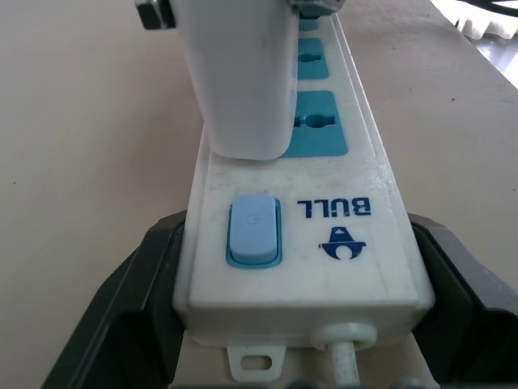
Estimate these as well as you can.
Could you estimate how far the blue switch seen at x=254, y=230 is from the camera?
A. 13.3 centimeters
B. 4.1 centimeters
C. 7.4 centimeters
C. 7.4 centimeters

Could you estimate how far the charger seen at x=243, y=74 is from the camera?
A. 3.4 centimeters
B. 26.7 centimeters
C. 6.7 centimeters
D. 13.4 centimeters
C. 6.7 centimeters

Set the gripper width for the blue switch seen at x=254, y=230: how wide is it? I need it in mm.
11 millimeters

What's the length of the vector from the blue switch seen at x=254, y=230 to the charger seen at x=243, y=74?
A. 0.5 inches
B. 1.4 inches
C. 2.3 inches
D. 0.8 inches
B. 1.4 inches

